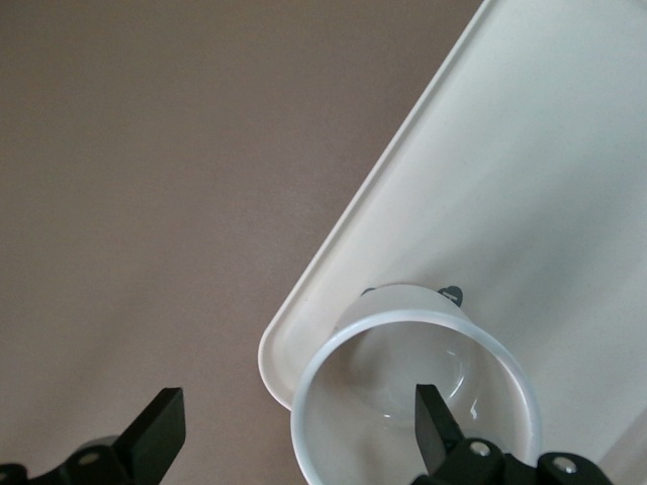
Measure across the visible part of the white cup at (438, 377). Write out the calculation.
True span: about 8.5 cm
Edges: (293, 401), (518, 365)
Span in pixels = sqrt((518 - 293)^2 + (401 - 365)^2) = 228 px
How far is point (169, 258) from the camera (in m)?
0.252
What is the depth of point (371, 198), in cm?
22.9
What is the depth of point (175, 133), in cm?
24.5
